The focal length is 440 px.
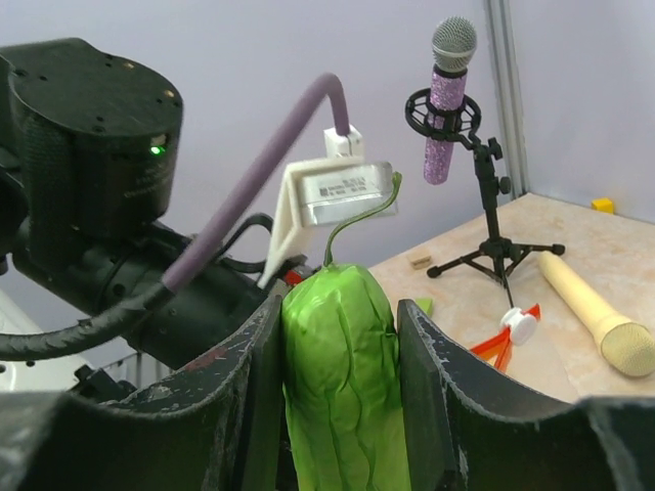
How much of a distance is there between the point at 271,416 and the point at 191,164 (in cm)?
62.3

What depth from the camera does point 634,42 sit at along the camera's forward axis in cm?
57.4

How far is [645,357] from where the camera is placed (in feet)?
1.251

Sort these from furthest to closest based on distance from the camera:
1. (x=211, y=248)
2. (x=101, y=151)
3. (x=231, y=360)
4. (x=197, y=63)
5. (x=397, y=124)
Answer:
(x=397, y=124)
(x=197, y=63)
(x=101, y=151)
(x=211, y=248)
(x=231, y=360)

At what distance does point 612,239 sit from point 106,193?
0.669 metres

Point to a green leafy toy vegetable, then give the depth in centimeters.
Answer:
[344,389], 11.9 centimeters

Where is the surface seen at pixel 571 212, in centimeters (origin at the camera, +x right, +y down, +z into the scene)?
(41.8, -5.7, 72.6)

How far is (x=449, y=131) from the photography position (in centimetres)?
54.8

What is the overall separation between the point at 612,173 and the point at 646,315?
318mm

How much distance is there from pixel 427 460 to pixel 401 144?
2.429 feet

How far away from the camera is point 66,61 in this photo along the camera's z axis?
17.0cm

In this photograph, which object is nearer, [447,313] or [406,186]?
[447,313]

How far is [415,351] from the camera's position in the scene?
10.7 cm

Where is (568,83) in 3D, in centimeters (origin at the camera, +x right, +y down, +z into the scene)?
(39.7, -26.7, 69.9)

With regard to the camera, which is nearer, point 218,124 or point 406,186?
point 218,124

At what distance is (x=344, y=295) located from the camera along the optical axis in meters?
0.126

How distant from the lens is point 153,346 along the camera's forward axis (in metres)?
0.201

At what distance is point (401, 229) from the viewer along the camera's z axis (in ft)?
2.729
